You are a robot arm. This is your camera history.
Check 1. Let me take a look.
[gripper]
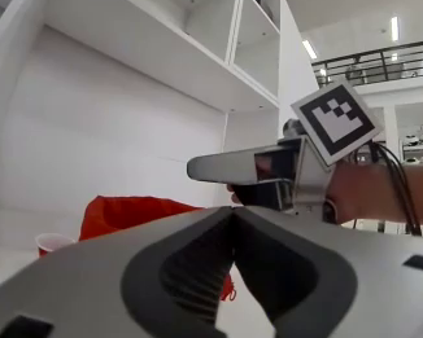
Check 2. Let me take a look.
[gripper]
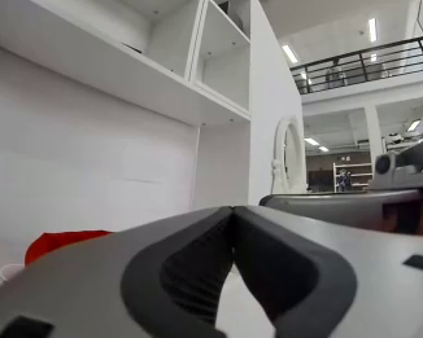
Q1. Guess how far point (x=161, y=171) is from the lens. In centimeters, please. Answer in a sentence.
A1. Point (x=161, y=171) appears at a camera distance of 64.3 cm.

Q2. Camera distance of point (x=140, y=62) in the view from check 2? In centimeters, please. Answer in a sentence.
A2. The camera is separated from point (x=140, y=62) in the view from check 2 by 31.5 cm.

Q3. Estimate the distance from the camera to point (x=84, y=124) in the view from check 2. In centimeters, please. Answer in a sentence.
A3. Point (x=84, y=124) in the view from check 2 has a depth from the camera of 44.7 cm.

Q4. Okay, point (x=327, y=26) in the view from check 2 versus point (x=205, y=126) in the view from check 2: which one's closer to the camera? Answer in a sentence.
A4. Of point (x=327, y=26) in the view from check 2 and point (x=205, y=126) in the view from check 2, the camera is closer to point (x=205, y=126) in the view from check 2.

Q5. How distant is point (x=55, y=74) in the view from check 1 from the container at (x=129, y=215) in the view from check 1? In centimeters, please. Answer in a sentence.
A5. The container at (x=129, y=215) in the view from check 1 and point (x=55, y=74) in the view from check 1 sit about 35.5 cm from each other.

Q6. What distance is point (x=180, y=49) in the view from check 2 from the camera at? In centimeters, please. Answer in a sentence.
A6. The distance from the camera to point (x=180, y=49) in the view from check 2 comes out to 41.4 cm.

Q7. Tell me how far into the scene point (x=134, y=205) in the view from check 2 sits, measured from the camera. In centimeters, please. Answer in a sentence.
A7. Seen from the camera, point (x=134, y=205) in the view from check 2 lies at a depth of 58.1 cm.

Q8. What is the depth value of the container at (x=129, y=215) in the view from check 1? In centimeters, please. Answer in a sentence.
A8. The camera sees the container at (x=129, y=215) in the view from check 1 at a depth of 29.3 cm.

